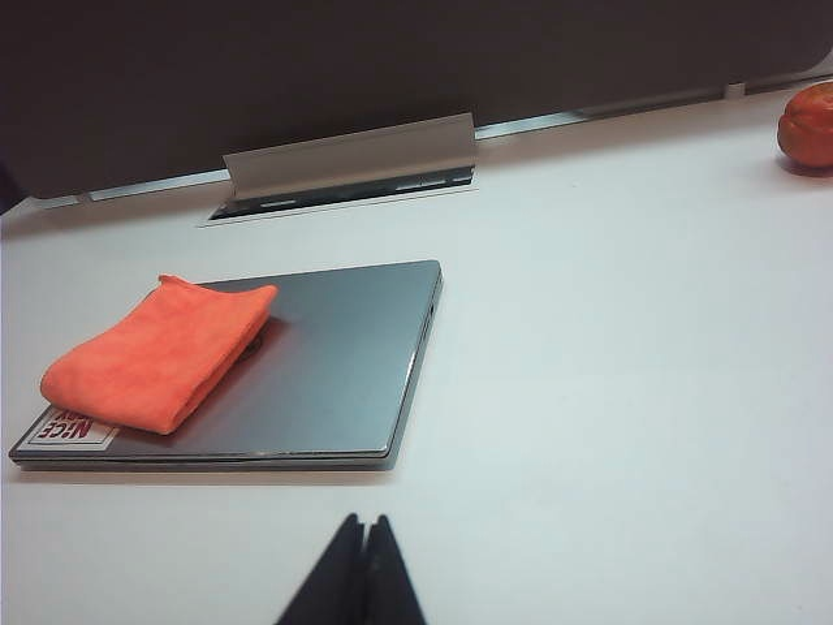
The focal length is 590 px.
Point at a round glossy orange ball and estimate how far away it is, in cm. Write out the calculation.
Position in the image: (807, 124)
Endpoints: (805, 90), (805, 164)
Size in pixels = 164 − 90 = 74 px
Physical size ≈ 6.7 cm
Distance = focal length × physical size / size in pixels = 590 × 6.7 / 74 = 53.4 cm
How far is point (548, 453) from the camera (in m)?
0.376
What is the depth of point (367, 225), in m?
0.699
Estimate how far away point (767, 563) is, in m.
0.292
